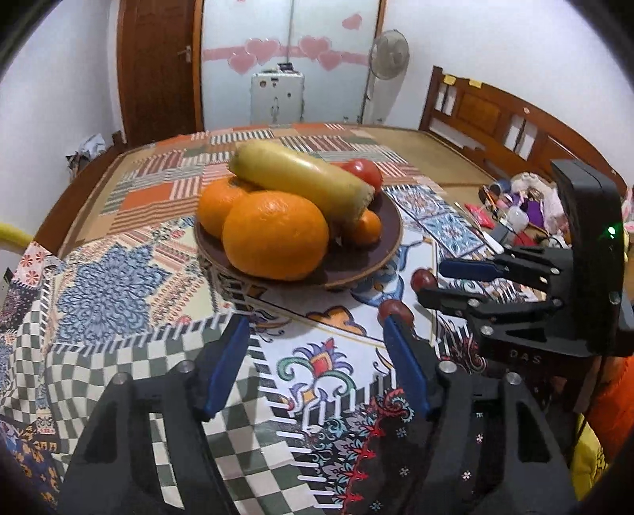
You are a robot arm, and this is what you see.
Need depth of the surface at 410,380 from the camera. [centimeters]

7.8 cm

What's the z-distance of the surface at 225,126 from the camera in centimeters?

172.7 cm

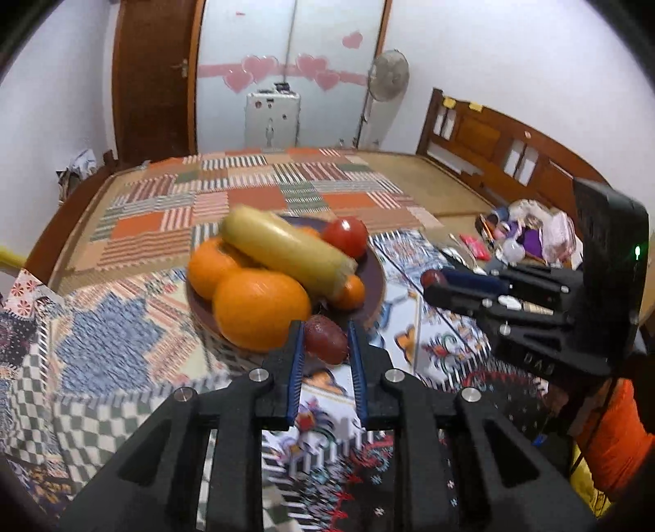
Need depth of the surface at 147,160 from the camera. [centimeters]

193.1 cm

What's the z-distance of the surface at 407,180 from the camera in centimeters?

111.0 cm

